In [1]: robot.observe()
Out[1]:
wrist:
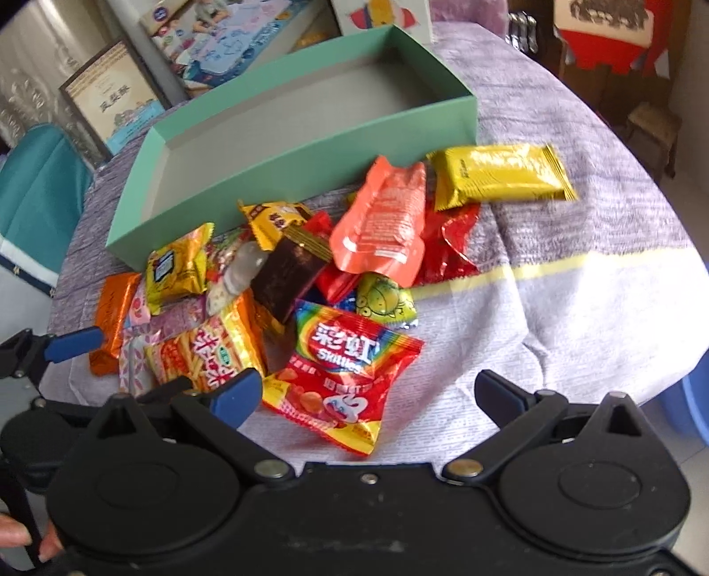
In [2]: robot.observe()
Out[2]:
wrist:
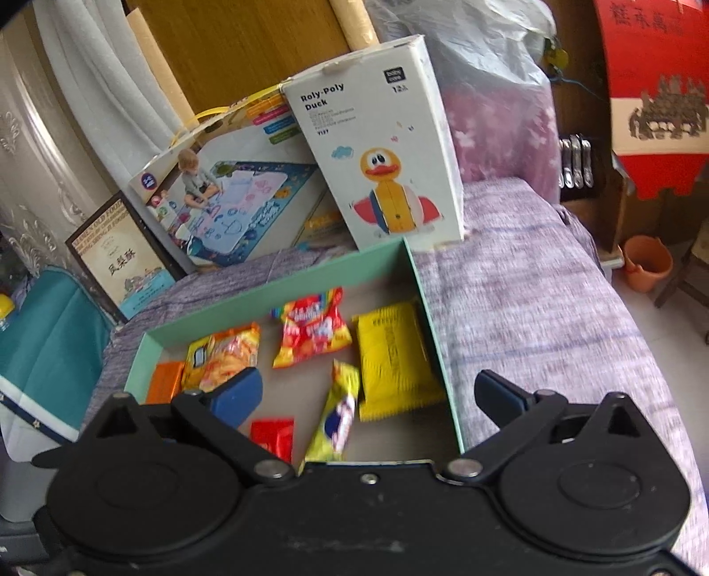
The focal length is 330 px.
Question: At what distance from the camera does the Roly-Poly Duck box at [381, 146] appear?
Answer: 31.5 centimetres

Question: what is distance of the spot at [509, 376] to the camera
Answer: 25.0 centimetres

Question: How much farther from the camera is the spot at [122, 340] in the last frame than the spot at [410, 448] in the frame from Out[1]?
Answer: 34.3 centimetres

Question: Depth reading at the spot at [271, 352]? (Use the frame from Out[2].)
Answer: 35.6 centimetres

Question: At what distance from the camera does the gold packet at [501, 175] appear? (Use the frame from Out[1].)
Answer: 22.5 centimetres

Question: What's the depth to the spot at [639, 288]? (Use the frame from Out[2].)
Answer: 68.9 centimetres

